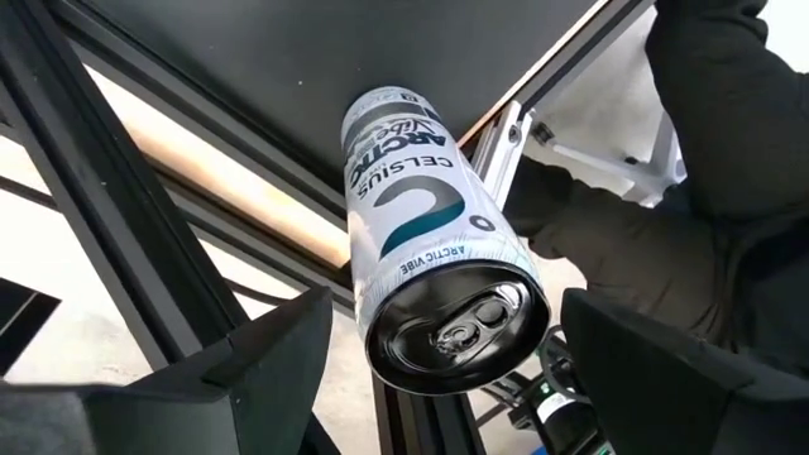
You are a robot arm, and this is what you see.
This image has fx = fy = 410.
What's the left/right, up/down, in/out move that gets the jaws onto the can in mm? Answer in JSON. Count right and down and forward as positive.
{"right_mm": 2, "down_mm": 4, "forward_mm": 1}
